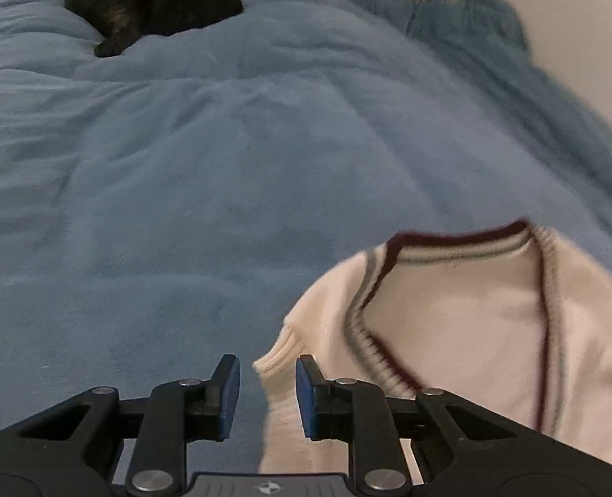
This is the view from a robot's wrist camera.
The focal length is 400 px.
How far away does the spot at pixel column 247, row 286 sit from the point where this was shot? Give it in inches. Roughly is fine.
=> It's roughly 9 inches from the lens.
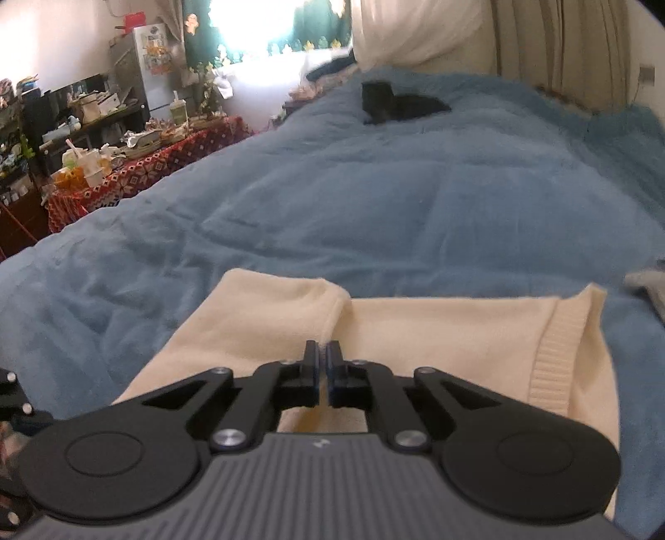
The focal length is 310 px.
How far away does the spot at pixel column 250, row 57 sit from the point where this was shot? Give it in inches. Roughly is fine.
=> It's roughly 73 inches from the lens.
